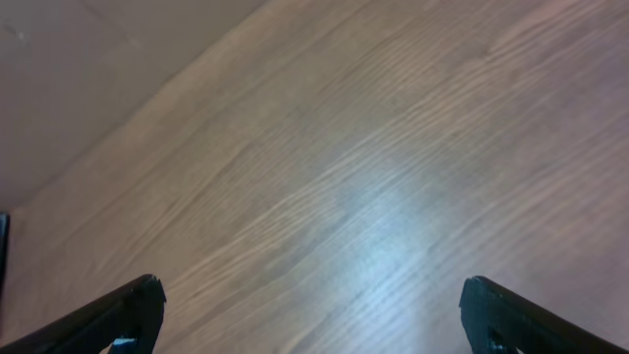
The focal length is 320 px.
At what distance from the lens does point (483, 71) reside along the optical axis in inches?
16.41

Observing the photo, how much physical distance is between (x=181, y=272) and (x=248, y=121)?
26.0 centimetres

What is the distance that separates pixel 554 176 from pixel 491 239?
9.8 centimetres

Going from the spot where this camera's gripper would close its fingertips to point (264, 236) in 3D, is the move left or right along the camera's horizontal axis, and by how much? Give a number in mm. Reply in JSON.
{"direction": "left", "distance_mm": 66}

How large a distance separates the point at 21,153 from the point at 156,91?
0.892 ft

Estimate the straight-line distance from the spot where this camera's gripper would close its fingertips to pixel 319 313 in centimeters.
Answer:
32.5

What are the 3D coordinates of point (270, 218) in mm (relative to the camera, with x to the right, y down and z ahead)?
(-59, 62, 458)

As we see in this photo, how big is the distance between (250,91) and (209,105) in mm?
84

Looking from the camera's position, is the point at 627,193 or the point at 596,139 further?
the point at 596,139

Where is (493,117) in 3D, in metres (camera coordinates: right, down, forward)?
(0.226, -0.072, 0.393)

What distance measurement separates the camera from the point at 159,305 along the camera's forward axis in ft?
0.31

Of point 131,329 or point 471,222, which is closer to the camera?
point 131,329

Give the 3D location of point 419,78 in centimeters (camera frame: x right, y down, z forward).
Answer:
(15.1, -13.7, 44.7)

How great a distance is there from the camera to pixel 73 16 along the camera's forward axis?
481mm

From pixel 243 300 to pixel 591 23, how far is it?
0.56 meters

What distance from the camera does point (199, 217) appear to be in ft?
1.65

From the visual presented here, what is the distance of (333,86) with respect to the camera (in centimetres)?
49.5

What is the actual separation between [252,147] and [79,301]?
1.297 ft

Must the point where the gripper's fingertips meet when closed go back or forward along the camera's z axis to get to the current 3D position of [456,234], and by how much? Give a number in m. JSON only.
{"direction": "forward", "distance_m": 0.270}

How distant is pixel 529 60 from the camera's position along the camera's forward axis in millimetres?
400

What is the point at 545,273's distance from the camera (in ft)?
1.06

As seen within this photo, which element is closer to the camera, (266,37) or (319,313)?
(319,313)

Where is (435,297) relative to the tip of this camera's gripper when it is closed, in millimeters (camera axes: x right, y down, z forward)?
(138, 100, 257)

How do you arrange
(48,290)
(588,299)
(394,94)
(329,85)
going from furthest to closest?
(48,290)
(329,85)
(394,94)
(588,299)

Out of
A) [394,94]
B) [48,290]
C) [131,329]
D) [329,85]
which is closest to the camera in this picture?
[131,329]

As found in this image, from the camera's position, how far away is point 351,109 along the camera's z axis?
47.0 cm

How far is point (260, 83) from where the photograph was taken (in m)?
0.55
